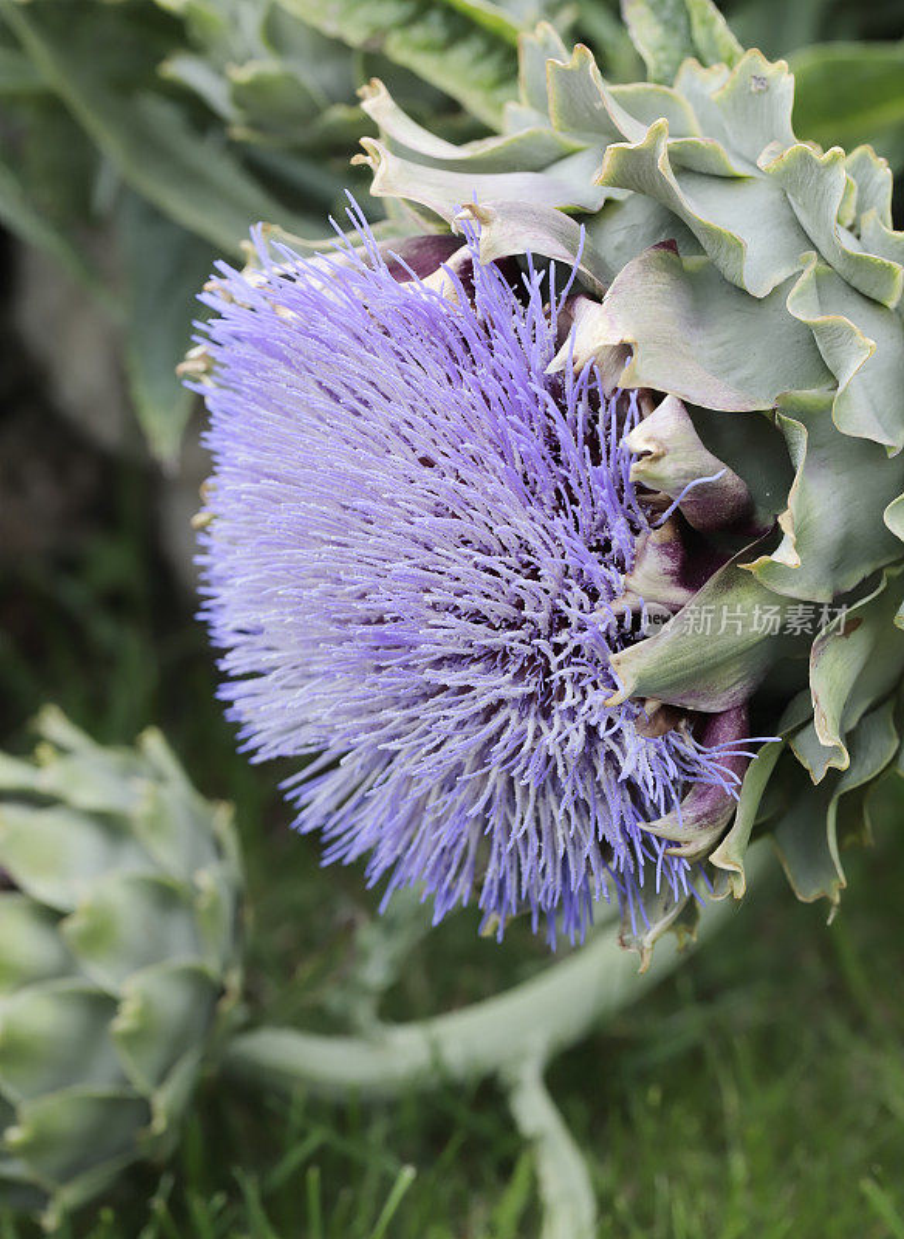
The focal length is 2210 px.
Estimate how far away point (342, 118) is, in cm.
40.4
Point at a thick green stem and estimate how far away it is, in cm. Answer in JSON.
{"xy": [469, 1026], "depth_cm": 42.7}
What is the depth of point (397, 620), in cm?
34.3
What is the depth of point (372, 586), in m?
0.342
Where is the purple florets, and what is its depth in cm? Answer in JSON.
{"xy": [437, 584], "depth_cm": 33.4}
